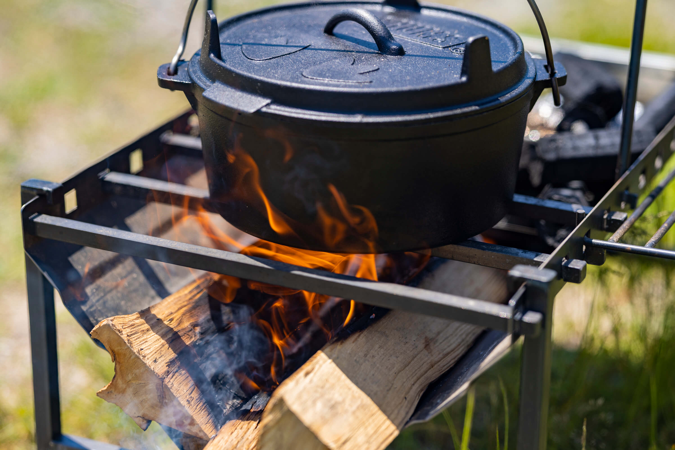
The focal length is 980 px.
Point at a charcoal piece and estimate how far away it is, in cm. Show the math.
Location: (578, 155)
Opposite edges: (522, 167), (653, 139)
Apparent size = sqrt((653 - 522)**2 + (167 - 139)**2) = 134 px
Actual size ~ 14.6 cm
Distance from the camera = focal length * actual size / apparent size = 980 * 14.6 / 134 = 106.8 cm
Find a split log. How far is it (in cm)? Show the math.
Location: (169, 363)
Opposite edges: (163, 301), (179, 430)
Apparent size = sqrt((179 - 163)**2 + (430 - 301)**2) = 130 px
Actual size ~ 10.7 cm
Distance from the camera = focal length * actual size / apparent size = 980 * 10.7 / 130 = 80.7 cm
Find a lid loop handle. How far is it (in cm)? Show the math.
Location: (371, 28)
Opposite edges: (337, 13), (405, 50)
Apparent size = sqrt((405 - 337)**2 + (50 - 13)**2) = 77 px
Actual size ~ 6.2 cm
Distance from the camera = focal length * actual size / apparent size = 980 * 6.2 / 77 = 78.9 cm
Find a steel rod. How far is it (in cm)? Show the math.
Location: (285, 274)
Opposite edges: (30, 222), (540, 323)
Apparent size = sqrt((540 - 30)**2 + (323 - 222)**2) = 520 px
Actual size ~ 39.9 cm
Distance from the camera = focal length * actual size / apparent size = 980 * 39.9 / 520 = 75.2 cm
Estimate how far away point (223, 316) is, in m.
0.861
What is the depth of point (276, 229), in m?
0.777
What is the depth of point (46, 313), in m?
0.838
